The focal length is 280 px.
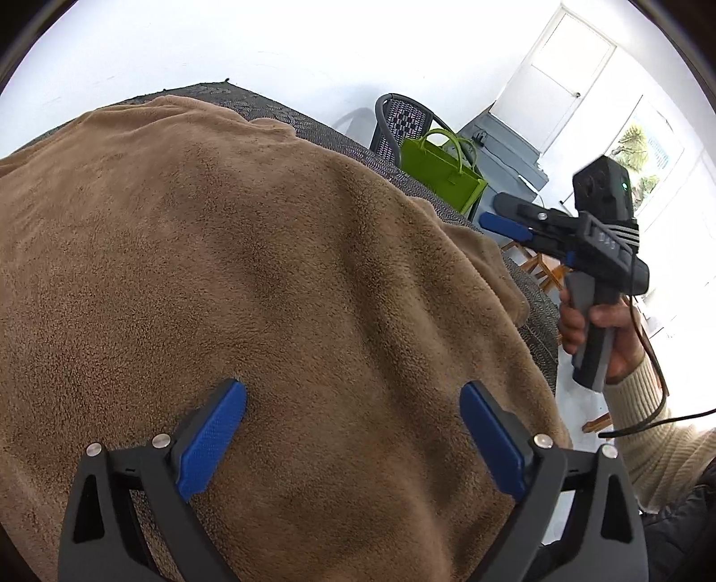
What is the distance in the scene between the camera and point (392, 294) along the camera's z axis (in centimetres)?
13.3

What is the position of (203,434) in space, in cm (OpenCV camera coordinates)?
(-4.7, 4.1, 7.0)

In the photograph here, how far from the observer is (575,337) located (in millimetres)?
217

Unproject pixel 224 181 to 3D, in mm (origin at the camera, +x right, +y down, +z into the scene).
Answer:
(-80, -76, 146)

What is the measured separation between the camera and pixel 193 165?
149 millimetres

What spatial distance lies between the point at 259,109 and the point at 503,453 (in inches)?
19.67

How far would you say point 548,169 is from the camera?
224.3 centimetres

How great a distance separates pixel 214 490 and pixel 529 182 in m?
3.482

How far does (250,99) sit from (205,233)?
42.7 cm

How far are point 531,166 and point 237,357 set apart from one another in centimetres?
341.1

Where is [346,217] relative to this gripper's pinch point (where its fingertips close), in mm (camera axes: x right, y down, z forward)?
(-4, -85, 25)

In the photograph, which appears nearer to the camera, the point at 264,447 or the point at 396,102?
the point at 264,447

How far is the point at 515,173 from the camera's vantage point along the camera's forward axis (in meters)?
2.438

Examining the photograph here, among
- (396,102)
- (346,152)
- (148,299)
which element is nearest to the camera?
(148,299)

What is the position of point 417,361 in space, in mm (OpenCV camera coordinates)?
(29, 26, 120)

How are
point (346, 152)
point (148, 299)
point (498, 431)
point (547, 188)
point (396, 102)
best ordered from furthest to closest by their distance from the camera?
1. point (547, 188)
2. point (396, 102)
3. point (346, 152)
4. point (148, 299)
5. point (498, 431)

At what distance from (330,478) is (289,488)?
16mm

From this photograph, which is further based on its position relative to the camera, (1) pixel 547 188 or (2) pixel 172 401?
(1) pixel 547 188

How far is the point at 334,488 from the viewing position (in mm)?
90

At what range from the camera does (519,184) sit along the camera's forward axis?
2490 millimetres

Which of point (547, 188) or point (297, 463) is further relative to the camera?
point (547, 188)

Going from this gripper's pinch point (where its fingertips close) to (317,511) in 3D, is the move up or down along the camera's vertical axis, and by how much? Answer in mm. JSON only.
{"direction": "down", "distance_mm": 45}

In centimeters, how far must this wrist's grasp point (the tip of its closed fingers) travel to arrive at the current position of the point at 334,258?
6.1

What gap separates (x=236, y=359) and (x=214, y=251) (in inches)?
2.39

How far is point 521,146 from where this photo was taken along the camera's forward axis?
7.404ft

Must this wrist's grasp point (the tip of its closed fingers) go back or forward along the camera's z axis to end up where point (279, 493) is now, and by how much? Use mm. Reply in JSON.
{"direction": "back", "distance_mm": 48}

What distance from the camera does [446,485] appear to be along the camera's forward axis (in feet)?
0.321
